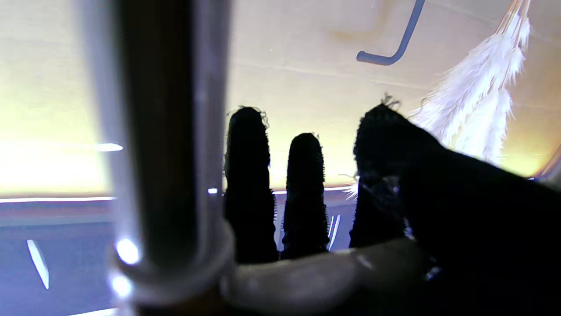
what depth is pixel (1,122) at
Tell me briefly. The range from the camera to pixel (1,122) is 22.3 centimetres.
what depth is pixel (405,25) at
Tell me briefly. The range from the camera to pixel (405,25) is 29.0 centimetres.
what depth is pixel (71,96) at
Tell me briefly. The range from the camera to pixel (71,96) is 22.7 centimetres.
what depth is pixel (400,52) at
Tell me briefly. The range from the camera to pixel (400,52) is 30.1 centimetres.
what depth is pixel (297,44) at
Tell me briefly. The range from the camera to pixel (297,44) is 26.2 centimetres.
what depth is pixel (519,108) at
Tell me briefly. The range from the camera to pixel (519,108) is 41.2 centimetres.
